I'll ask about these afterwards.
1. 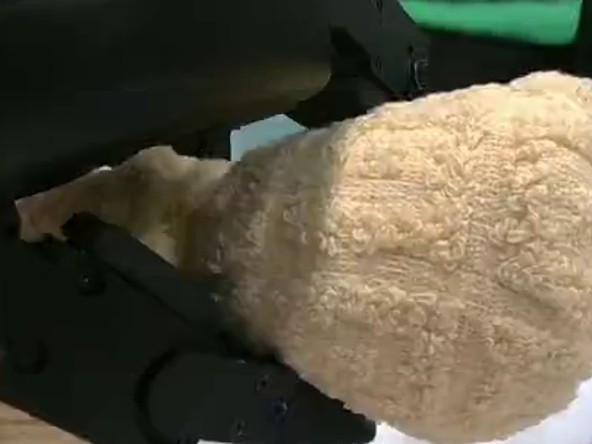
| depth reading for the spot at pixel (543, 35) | 80.7 centimeters |
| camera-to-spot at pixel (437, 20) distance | 86.5 centimeters |
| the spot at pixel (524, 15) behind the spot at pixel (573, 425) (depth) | 61.4 centimeters |
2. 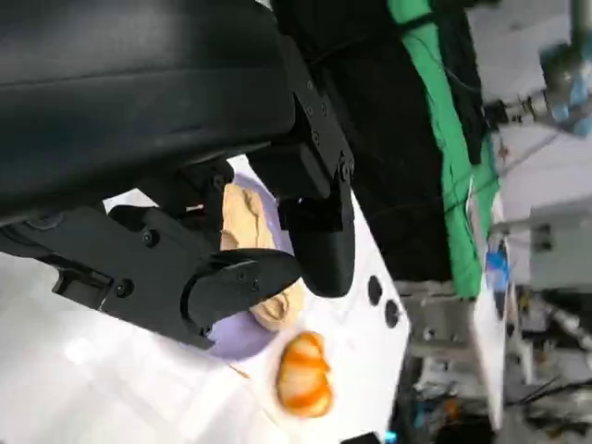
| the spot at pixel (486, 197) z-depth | 120.4 centimeters |
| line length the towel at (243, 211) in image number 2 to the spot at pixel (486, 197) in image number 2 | 107.6 centimeters |
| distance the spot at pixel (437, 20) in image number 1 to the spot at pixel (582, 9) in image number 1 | 30.8 centimeters |
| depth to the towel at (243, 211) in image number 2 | 36.7 centimeters |
